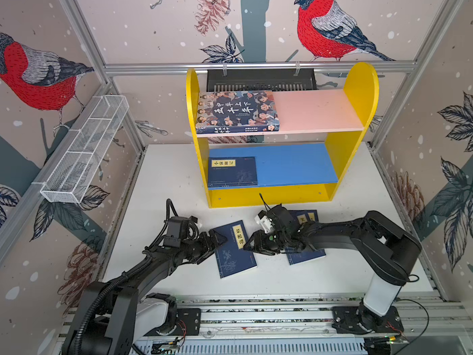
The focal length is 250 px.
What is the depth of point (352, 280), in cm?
82.7
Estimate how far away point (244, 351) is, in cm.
70.4
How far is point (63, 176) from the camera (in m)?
0.707
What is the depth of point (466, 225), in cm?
73.9
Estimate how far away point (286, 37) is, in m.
0.891
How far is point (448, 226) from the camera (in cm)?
80.7
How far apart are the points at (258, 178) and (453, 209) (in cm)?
63.8
